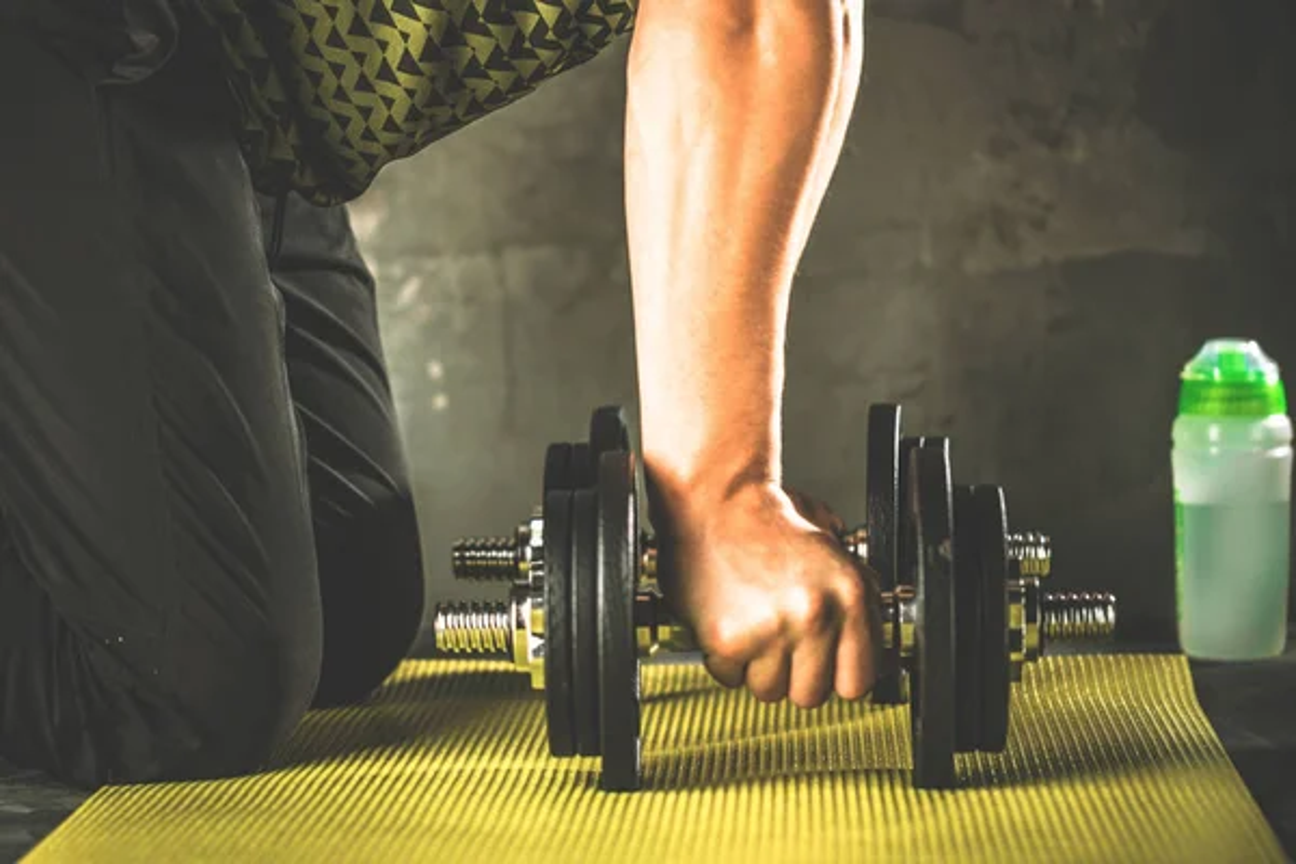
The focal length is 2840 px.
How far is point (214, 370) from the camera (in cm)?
154.5
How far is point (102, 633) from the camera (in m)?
1.557
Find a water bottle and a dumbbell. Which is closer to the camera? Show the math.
Water bottle: pixel (1232, 504), depth ≈ 193.7 cm
Dumbbell: pixel (629, 618), depth ≈ 146.8 cm
Comparison: 146.8 < 193.7
Closer: dumbbell
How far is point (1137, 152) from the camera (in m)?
2.049
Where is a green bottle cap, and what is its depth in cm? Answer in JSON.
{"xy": [1232, 381], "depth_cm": 192.1}
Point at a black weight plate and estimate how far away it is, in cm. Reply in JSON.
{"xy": [616, 621], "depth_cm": 147.0}
